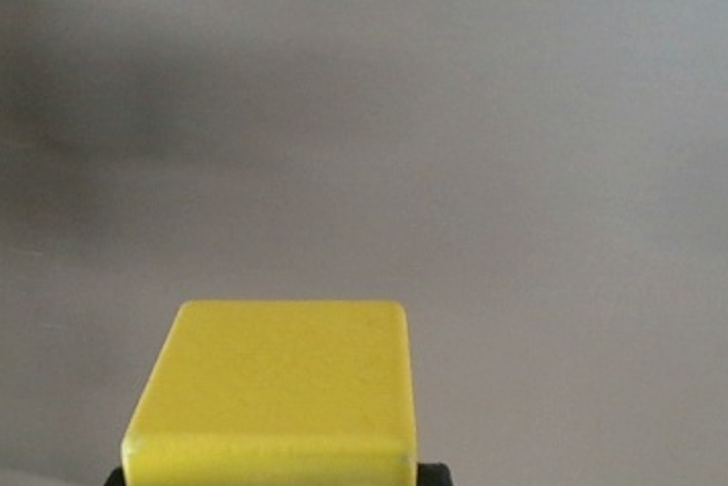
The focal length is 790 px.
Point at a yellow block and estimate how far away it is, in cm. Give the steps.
Location: (270, 446)
Edge pixels: (127, 477), (414, 477)
Span in the image = 414 − 127 = 287 px
Actual span ≈ 5.0 cm
Distance = focal length × actual span ÷ span in the image = 790 × 5.0 ÷ 287 = 13.8 cm
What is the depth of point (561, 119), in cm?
36.7
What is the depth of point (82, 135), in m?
0.424
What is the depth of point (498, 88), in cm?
36.6
